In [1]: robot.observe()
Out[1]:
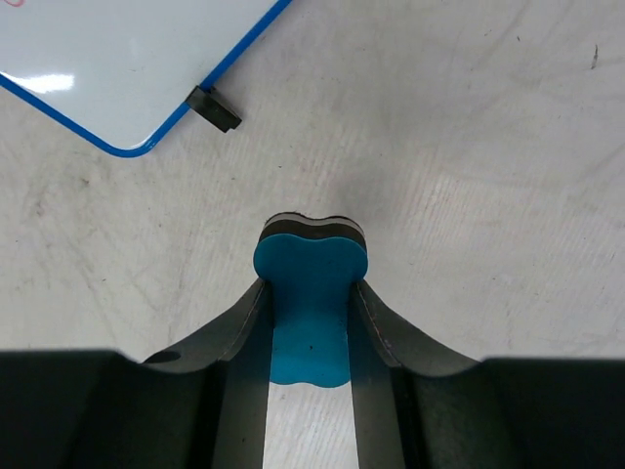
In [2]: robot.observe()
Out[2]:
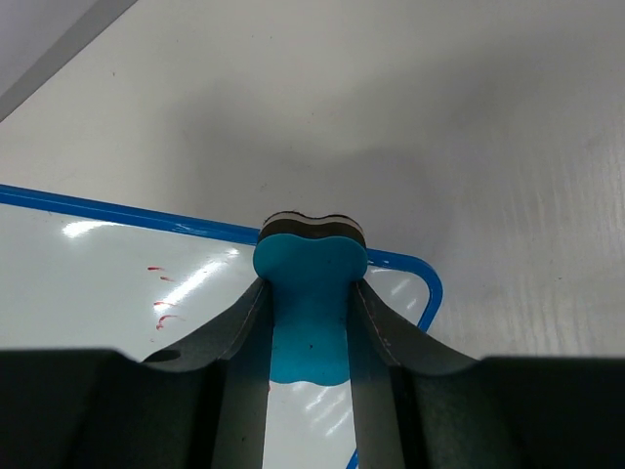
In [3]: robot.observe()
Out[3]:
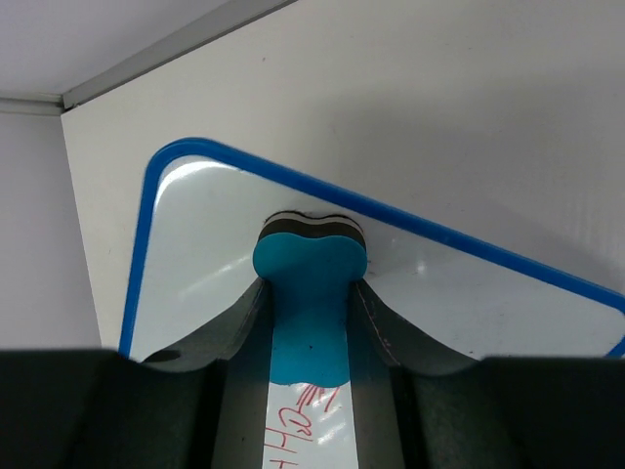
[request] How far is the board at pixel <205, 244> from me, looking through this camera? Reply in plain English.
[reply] The board at pixel <205, 244> appears at a camera distance of 6.2 inches.
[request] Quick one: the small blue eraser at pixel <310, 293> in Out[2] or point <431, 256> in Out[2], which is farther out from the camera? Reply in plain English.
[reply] Between point <431, 256> in Out[2] and the small blue eraser at pixel <310, 293> in Out[2], the object deeper in the scene is point <431, 256> in Out[2].
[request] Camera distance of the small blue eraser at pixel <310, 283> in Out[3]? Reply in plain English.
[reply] The distance between the lens and the small blue eraser at pixel <310, 283> in Out[3] is 5.3 inches.
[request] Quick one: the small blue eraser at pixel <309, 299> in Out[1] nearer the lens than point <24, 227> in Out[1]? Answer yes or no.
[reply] yes
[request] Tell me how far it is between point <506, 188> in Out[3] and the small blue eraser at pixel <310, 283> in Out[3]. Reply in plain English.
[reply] distance from point <506, 188> in Out[3] to the small blue eraser at pixel <310, 283> in Out[3] is roughly 5.4 inches
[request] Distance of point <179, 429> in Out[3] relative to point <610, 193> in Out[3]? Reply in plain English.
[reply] Straight-line distance, point <610, 193> in Out[3] to point <179, 429> in Out[3]: 8.6 inches.
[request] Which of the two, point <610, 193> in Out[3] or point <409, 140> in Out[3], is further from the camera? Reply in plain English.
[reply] Depth comparison of point <610, 193> in Out[3] and point <409, 140> in Out[3]: the farther is point <409, 140> in Out[3].
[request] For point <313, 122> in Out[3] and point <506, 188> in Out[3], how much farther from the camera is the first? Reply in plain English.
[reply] The additional distance from the camera to point <313, 122> in Out[3], beyond point <506, 188> in Out[3], is 3.0 inches.
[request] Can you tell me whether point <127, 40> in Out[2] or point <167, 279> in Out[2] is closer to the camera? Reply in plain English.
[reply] Point <127, 40> in Out[2] and point <167, 279> in Out[2] differ in depth, and the closer of them is point <167, 279> in Out[2].
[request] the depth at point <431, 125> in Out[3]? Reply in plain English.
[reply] The estimated depth of point <431, 125> in Out[3] from the camera is 9.0 inches.
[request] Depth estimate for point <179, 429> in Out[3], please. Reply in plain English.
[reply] Point <179, 429> in Out[3] is at a depth of 1.2 inches.
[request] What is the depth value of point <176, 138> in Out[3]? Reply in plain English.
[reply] The scene depth at point <176, 138> in Out[3] is 16.0 inches.
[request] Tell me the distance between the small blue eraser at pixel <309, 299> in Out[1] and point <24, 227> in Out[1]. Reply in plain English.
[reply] The vector from the small blue eraser at pixel <309, 299> in Out[1] to point <24, 227> in Out[1] has a length of 11.4 inches.
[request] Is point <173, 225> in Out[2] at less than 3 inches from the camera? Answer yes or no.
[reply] no
